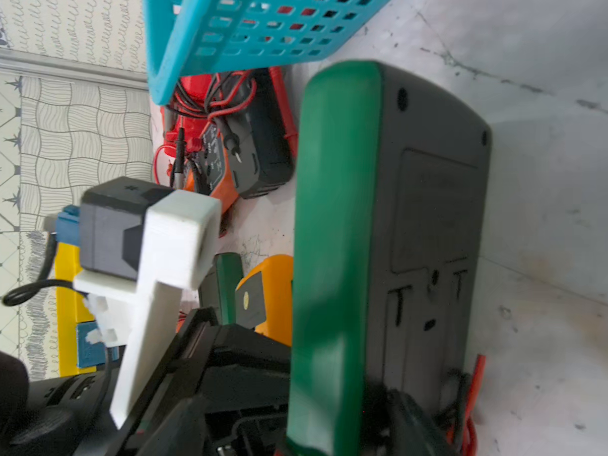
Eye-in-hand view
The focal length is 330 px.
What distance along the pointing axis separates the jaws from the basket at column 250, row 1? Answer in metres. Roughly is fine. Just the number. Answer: 0.10
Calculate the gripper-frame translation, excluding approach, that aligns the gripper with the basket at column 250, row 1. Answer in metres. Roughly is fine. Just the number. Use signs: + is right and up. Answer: (-0.02, 0.10)
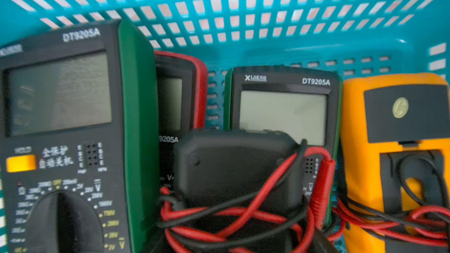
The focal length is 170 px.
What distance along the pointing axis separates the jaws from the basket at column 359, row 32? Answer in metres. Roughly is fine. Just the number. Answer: 0.10
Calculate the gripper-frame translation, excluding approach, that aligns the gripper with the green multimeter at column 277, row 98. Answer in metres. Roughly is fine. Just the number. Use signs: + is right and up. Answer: (0.03, 0.06)
